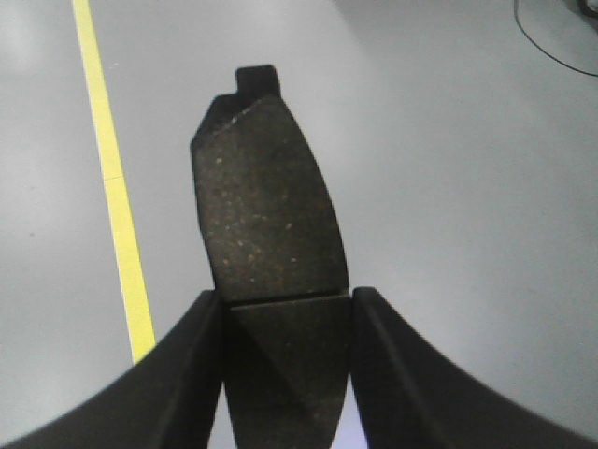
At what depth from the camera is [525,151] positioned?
1.437 meters

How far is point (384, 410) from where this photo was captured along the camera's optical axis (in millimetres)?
86

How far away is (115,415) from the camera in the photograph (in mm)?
67

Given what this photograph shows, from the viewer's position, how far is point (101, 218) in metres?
1.214

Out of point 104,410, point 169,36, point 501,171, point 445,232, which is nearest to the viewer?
point 104,410

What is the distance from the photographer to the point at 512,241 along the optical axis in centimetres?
127.6

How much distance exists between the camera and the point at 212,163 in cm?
11.5

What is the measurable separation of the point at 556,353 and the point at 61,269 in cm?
125.3

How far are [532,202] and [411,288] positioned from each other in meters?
0.470

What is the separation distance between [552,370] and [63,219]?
4.280ft

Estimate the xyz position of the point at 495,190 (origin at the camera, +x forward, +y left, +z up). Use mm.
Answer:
(1347, -607, 40)

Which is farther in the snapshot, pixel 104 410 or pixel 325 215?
pixel 325 215

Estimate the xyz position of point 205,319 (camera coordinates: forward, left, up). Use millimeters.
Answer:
(99, 18, -25)

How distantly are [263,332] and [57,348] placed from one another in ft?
3.719

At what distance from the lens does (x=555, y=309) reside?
1.193 m

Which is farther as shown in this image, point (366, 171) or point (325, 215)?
point (366, 171)

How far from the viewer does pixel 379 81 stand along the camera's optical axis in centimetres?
156.4

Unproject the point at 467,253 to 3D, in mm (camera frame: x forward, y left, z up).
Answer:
(1247, -486, -135)

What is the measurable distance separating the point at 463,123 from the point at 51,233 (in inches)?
49.71

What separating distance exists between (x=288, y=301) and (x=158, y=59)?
1553 mm

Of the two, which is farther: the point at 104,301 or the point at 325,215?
the point at 104,301

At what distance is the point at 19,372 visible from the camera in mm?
1052

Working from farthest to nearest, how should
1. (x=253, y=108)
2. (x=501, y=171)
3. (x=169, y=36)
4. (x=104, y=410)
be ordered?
(x=169, y=36) > (x=501, y=171) > (x=253, y=108) > (x=104, y=410)
